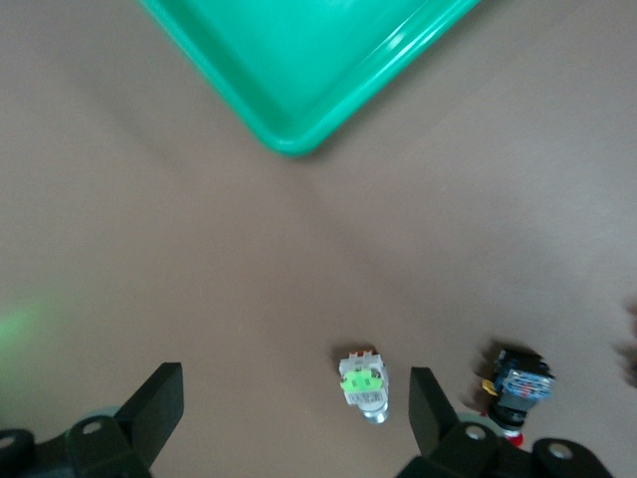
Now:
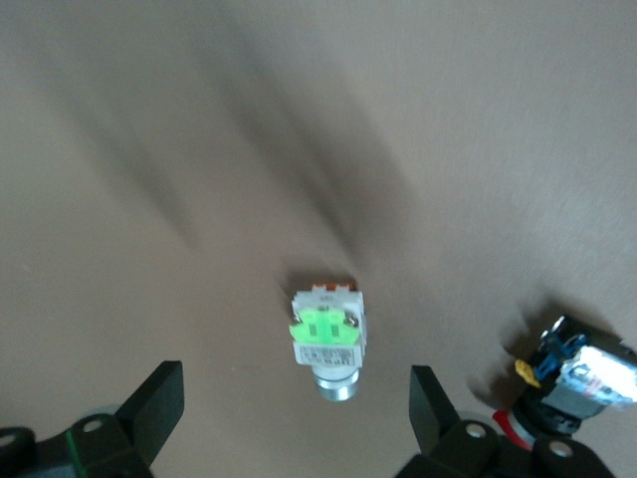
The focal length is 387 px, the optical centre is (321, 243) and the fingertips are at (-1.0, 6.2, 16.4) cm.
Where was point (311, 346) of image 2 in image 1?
[355, 393]
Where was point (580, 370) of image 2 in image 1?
[514, 382]
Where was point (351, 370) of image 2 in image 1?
[382, 403]
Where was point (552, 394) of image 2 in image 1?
[502, 399]
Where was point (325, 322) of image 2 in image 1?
[361, 377]
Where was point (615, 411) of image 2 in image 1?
[543, 404]
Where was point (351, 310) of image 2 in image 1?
[375, 367]
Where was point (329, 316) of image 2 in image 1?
[362, 373]
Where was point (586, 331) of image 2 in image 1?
[516, 356]
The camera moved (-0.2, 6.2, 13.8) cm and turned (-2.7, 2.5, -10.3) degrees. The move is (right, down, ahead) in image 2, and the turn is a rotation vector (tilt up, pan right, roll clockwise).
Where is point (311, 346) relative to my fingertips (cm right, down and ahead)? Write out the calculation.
In image 1: (355, 393)
Lens distortion: small
Without the rotation = (355, 393) rotated by (2.7, -2.5, 10.3) degrees = (312, 374)
Disparity in y = 374 - 346 = 28 px
Pixels from centre = 374 - 243 = 131 px
Depth = (focal length * move down - pixels from centre * move ahead) / disparity = (387 * 6.2 - 131 * 13.8) / 28 = (2399.4 - 1807.8) / 28 = 591.6 / 28 = 21.1 cm
Right of the camera = (x - centre x) * depth / focal length = (311 - 321) * 21.1 / 387 = -0.5 cm
Down from the camera = (y - centre y) * depth / focal length = (346 - 243) * 21.1 / 387 = 5.6 cm
Offset = (right, down, depth) - fingertips = (-0.5, 5.6, 21.1) - (-1.0, 6.2, 16.4) = (0.5, -0.6, 4.7) cm
Between the fingers? no
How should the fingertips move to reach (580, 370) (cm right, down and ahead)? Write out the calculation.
In image 1: (514, 382)
Lens distortion: small
Without the rotation = (514, 382) rotated by (2.7, -2.5, 10.3) degrees = (465, 389)
Disparity in x = 465 - 580 = -115 px
Pixels from centre = 465 - 321 = 144 px
Depth = (focal length * move right - pixels from centre * move ahead) / disparity = (387 * (-0.2) - 144 * 13.8) / (-115) = (-77.4 - 1987.2) / (-115) = -2064.6 / (-115) = 18.0 cm
Right of the camera ≈ 12.2 cm
Down from the camera ≈ 6.0 cm
Offset = (right, down, depth) - fingertips = (12.2, 6.0, 18.0) - (-1.0, 6.2, 16.4) = (13.2, -0.2, 1.6) cm
Between the fingers? no
